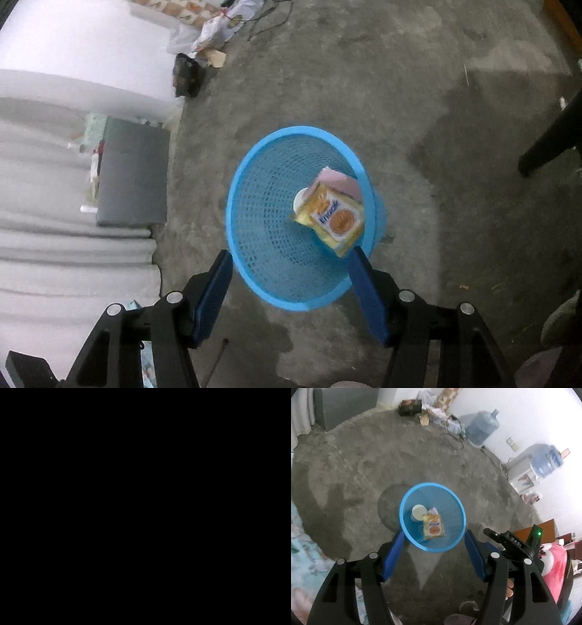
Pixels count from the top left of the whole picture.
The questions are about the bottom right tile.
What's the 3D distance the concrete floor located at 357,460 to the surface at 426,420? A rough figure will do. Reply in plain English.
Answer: The concrete floor located at 357,460 and the surface at 426,420 sit about 742 millimetres from each other.
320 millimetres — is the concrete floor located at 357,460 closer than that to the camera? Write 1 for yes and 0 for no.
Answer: 0
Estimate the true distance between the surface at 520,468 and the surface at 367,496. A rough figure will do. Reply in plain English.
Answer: The distance separating the surface at 520,468 and the surface at 367,496 is roughly 1485 millimetres.
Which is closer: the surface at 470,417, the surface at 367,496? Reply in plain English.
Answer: When the surface at 470,417 and the surface at 367,496 are compared by distance to the camera, the closer is the surface at 367,496.
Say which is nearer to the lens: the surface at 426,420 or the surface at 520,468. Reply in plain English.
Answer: Comparing the surface at 426,420 and the surface at 520,468, the smaller distance from the camera belongs to the surface at 426,420.
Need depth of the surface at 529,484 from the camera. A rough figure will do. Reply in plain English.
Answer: Measured from the camera, the surface at 529,484 is 1060 millimetres away.
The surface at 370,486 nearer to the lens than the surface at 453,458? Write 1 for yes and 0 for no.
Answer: 1
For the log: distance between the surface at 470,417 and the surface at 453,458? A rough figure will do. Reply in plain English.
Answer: The estimated distance from the surface at 453,458 to the surface at 470,417 is 684 millimetres.
